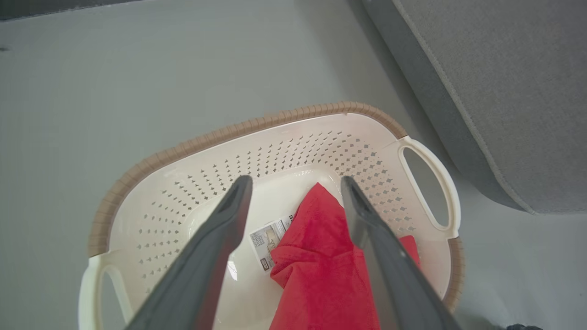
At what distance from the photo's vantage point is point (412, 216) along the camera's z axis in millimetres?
259

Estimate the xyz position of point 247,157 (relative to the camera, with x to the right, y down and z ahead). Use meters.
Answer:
(-0.050, -0.020, 0.246)

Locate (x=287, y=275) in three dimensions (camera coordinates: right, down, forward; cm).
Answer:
(-0.8, 12.4, 27.7)

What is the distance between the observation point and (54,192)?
26.9cm

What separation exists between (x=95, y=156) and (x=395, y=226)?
40.8cm

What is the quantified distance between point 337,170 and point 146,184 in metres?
0.252

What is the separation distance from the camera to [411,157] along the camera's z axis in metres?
0.420

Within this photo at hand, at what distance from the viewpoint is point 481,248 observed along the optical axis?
427 mm

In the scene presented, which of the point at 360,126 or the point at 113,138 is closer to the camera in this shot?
the point at 360,126

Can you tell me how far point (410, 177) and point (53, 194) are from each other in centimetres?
43.7

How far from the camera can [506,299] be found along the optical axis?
415mm

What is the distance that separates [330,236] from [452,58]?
305 mm

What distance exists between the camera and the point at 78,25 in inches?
12.76

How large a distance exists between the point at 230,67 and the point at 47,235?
1.128 ft

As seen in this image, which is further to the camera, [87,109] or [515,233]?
[515,233]

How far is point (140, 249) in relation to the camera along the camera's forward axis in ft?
0.588

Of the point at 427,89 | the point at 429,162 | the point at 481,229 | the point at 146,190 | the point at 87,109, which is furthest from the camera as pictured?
the point at 481,229

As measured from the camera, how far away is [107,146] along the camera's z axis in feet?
0.978

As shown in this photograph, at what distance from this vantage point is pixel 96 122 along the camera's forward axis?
0.301 meters

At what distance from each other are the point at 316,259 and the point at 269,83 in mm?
295

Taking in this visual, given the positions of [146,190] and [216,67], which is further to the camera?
[216,67]

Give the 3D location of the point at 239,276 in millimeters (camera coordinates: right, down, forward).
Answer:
(-73, 136, 299)

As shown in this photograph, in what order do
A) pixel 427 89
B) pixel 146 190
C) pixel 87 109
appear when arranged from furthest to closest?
1. pixel 427 89
2. pixel 87 109
3. pixel 146 190
